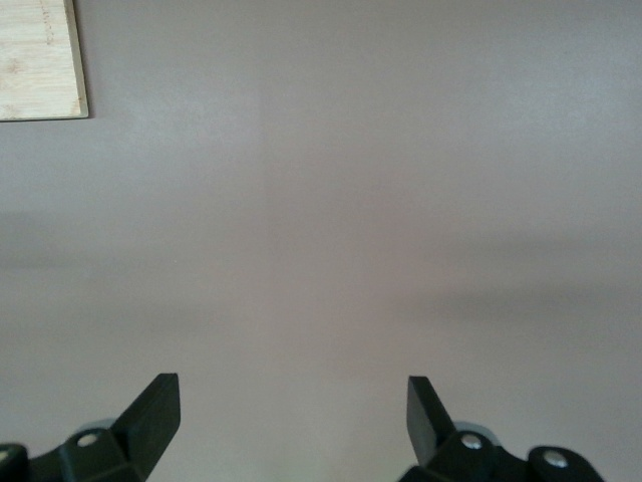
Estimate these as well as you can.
<question>Depth-wise, which is further back, the surface at x=129, y=333 or the board at x=37, y=60?</question>
<answer>surface at x=129, y=333</answer>
<question>The surface at x=460, y=159 — depth (cm)? Round it. Leave out the unit.</question>
<answer>51</answer>
<question>What depth does the camera see the surface at x=194, y=306 at (cm)? Round it. Leave out the unit.</question>
<answer>58</answer>
<question>Estimate how far from the lens the surface at x=99, y=138 is. Report lengths in cm. Round it. Leave out the unit.</question>
<answer>53</answer>
